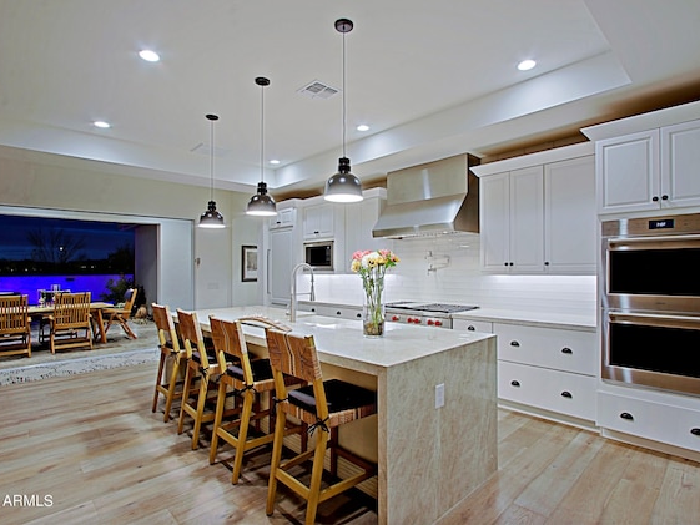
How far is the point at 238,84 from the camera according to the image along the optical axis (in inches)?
136

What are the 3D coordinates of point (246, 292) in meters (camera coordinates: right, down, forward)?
(-1.98, 0.58, 7.94)

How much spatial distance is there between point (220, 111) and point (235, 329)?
8.10ft

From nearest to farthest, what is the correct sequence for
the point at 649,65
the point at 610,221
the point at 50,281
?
the point at 649,65, the point at 610,221, the point at 50,281

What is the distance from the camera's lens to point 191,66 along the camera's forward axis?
315cm

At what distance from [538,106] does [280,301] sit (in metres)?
4.58

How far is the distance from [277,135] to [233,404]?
9.64ft

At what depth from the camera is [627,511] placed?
2172mm

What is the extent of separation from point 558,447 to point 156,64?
13.5 feet

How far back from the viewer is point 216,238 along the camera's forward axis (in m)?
7.49

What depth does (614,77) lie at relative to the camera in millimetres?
2798

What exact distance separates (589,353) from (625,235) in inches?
37.4

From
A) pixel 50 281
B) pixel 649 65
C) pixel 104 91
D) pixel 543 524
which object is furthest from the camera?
pixel 50 281

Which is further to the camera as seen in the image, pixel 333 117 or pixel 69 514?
pixel 333 117

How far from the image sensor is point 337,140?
4.89m

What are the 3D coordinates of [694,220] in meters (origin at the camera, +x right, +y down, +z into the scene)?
(2.27, -0.28, 2.63)

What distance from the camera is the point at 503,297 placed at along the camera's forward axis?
429cm

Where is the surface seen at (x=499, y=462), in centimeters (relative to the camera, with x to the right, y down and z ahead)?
(102, 135, 274)

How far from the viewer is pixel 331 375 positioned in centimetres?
270

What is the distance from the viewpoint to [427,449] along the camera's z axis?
211cm

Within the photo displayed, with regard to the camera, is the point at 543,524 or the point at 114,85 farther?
the point at 114,85

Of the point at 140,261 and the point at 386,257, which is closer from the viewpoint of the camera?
the point at 386,257

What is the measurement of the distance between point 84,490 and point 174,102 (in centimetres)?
315
